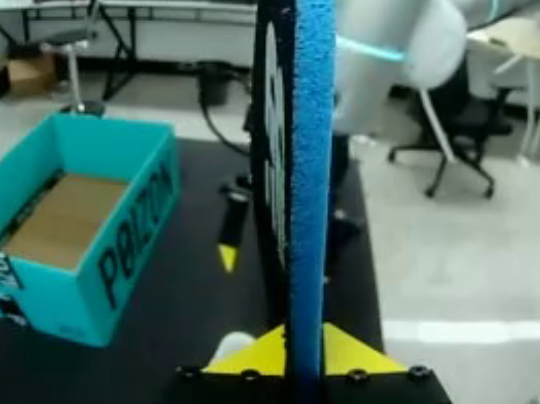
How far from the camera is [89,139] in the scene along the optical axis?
0.839 m

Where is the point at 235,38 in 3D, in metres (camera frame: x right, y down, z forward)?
(-0.275, -1.245, 3.161)

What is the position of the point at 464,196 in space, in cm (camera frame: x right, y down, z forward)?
(109.6, -1.6, 228.9)

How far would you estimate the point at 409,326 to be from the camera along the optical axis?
1.584 meters

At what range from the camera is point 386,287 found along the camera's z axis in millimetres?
1748

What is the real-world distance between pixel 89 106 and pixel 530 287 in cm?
290.7

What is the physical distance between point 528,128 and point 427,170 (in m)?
0.985

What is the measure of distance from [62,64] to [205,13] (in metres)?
1.319

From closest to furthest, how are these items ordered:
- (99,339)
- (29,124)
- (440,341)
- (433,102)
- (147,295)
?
(99,339), (147,295), (440,341), (433,102), (29,124)

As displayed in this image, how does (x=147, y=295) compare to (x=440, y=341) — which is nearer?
(x=147, y=295)

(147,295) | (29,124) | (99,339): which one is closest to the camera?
(99,339)

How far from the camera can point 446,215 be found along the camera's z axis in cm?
215.5

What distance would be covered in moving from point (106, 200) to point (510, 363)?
1505mm

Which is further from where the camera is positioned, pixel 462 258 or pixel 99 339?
pixel 462 258

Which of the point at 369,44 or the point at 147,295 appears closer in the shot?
the point at 369,44

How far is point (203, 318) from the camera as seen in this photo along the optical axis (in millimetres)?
645

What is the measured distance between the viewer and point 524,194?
233.3 cm

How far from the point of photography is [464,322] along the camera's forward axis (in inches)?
62.54

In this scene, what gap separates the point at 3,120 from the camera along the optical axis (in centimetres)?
268.2

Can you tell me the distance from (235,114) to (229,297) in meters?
2.375

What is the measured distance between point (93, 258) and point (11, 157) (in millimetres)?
333

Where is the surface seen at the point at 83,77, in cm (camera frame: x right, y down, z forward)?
(-160.9, -102.2, 336.4)

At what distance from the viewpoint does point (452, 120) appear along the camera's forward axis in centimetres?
211.5
